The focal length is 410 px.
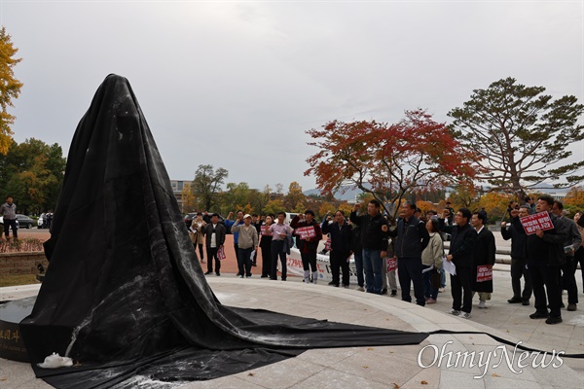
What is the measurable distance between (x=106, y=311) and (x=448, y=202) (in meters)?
10.2

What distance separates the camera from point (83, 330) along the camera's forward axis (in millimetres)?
3391

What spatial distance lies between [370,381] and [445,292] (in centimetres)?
747

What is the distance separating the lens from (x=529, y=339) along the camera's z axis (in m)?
5.66

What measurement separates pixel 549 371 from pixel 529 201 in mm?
10225

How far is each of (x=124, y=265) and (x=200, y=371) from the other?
1193mm

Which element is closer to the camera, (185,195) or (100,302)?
(100,302)

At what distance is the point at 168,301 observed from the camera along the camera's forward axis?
12.5ft

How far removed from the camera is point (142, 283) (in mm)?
3746

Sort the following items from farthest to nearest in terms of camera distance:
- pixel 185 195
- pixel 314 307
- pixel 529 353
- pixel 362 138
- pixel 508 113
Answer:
pixel 185 195 → pixel 508 113 → pixel 362 138 → pixel 314 307 → pixel 529 353

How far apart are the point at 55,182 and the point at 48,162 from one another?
463 centimetres

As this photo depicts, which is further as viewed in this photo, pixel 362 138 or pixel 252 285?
pixel 362 138

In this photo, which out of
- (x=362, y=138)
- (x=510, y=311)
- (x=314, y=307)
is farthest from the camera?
(x=362, y=138)

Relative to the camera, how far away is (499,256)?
1809cm

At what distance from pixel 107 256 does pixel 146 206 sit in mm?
577

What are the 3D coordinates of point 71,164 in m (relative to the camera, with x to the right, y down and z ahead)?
(-2.28, -0.31, 4.20)

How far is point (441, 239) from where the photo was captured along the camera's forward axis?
886 centimetres

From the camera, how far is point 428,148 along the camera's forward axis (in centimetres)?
1302

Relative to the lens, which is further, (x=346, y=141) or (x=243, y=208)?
(x=243, y=208)

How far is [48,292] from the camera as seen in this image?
365 centimetres

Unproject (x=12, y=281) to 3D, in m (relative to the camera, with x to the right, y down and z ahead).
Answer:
(-7.17, 2.23, 10.41)

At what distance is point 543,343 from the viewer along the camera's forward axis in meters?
5.45

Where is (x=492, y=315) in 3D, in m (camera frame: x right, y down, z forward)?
(3.59, 2.18, 7.30)
